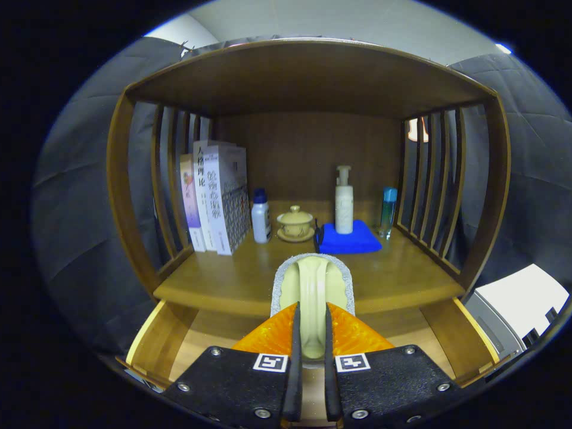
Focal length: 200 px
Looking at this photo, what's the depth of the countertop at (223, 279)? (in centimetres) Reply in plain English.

In camera coordinates, the countertop at (223, 279) has a depth of 31.0 centimetres.

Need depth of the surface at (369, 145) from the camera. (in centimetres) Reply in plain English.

Along the camera's viewing axis, the surface at (369, 145) is 46.5 centimetres out.

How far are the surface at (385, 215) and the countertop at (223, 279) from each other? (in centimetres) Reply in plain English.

The estimated distance from the countertop at (223, 279) to the surface at (385, 215) is 39.4 centimetres.

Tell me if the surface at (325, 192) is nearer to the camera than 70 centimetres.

Yes.

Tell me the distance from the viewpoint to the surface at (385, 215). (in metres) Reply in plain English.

Along the camera's viewing axis, the surface at (385, 215) is 0.434 metres out.

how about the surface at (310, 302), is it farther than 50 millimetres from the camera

Yes.

